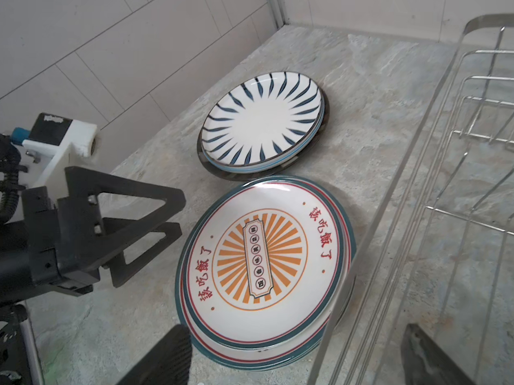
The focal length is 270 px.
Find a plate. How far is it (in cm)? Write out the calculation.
Pixel: (263, 121)
Edge pixels: (204, 154), (320, 91)
Size in the image = √((320 - 204)² + (154 - 91)²) = 132 px
Actual size ≈ 20.4 cm
Distance = focal length × actual size / size in the image = 270 × 20.4 / 132 = 41.7 cm
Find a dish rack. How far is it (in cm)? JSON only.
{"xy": [499, 255], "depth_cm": 26.1}
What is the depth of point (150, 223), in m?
0.208
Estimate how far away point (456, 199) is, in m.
0.306
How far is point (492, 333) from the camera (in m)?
0.230
